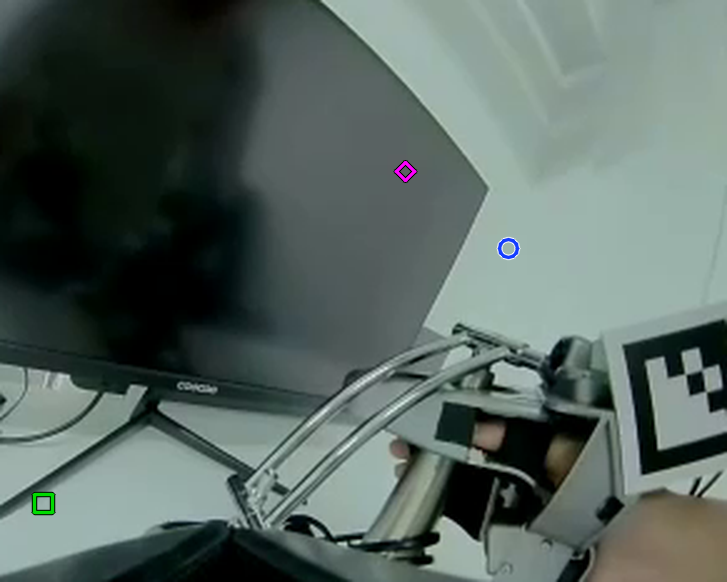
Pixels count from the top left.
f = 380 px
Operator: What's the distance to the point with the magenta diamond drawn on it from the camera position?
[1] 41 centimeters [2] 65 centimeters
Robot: 1
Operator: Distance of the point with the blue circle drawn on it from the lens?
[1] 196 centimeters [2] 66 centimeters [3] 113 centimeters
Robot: 3
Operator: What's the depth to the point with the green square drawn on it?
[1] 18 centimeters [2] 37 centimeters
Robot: 1
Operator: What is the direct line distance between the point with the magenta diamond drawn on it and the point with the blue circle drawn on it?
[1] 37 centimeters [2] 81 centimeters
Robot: 2
